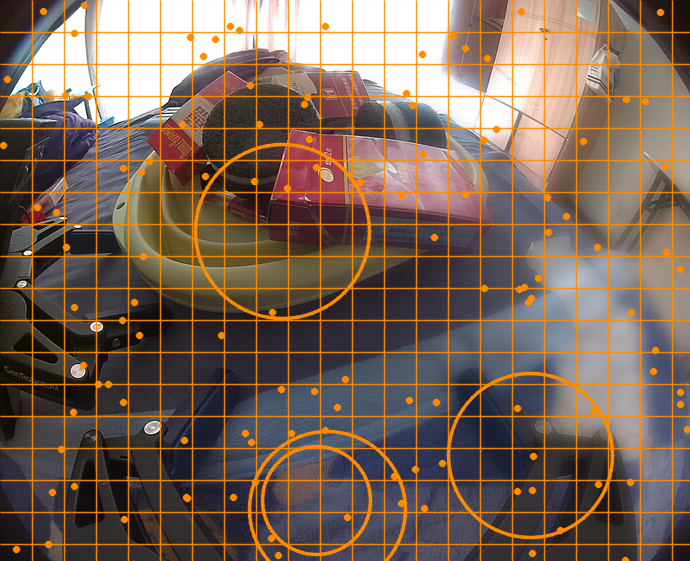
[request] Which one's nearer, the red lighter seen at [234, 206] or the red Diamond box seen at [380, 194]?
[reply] the red Diamond box
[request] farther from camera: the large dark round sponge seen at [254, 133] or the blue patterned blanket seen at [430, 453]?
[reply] the large dark round sponge
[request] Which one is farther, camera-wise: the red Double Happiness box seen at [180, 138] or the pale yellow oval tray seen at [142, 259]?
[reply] the red Double Happiness box
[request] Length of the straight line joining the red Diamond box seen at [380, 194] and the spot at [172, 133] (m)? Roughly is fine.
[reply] 0.16 meters
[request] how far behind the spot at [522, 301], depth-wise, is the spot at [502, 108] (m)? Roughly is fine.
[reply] 0.93 meters
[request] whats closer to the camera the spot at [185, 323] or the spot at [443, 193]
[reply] the spot at [443, 193]
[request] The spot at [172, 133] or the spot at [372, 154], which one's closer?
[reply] the spot at [372, 154]
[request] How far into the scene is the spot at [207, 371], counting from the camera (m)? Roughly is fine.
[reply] 0.11 meters
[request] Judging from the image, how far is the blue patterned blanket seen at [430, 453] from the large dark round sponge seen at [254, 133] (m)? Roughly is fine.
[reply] 0.18 meters
